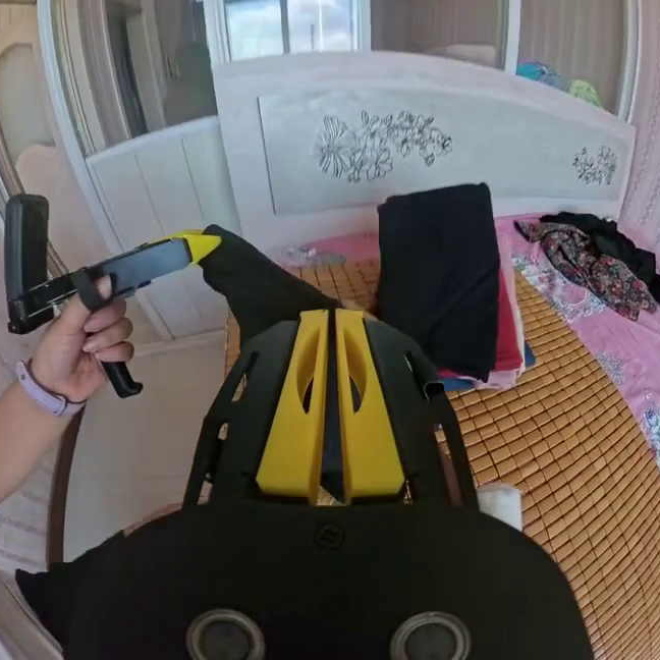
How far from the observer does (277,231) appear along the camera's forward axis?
31.07 inches

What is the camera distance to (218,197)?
0.810m

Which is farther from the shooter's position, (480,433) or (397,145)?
(397,145)

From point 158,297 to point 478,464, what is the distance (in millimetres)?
1127

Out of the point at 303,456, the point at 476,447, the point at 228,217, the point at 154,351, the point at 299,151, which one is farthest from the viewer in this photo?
the point at 154,351

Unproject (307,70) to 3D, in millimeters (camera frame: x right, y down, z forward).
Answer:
(-57, -611, 510)

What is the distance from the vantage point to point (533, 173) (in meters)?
0.783

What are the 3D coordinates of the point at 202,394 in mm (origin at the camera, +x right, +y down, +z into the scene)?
(-496, 255, 1044)

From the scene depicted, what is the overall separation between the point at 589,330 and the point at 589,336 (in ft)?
0.083

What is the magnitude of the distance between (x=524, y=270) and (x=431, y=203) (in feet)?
1.620

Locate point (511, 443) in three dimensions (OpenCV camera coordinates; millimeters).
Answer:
(310, 199, 416)

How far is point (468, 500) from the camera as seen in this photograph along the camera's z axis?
55mm

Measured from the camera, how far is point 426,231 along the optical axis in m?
0.434

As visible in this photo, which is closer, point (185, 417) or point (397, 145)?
point (397, 145)

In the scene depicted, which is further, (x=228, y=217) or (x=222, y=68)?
(x=228, y=217)

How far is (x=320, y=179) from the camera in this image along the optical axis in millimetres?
702

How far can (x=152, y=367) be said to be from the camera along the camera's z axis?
3.702 feet

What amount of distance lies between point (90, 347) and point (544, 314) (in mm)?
851

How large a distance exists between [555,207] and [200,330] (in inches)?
61.58

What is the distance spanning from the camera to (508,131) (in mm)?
674

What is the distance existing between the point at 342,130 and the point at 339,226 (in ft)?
0.898

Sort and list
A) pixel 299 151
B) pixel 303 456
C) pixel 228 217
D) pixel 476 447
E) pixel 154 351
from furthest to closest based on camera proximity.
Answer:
pixel 154 351 → pixel 228 217 → pixel 299 151 → pixel 476 447 → pixel 303 456

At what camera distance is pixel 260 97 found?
53.7 centimetres
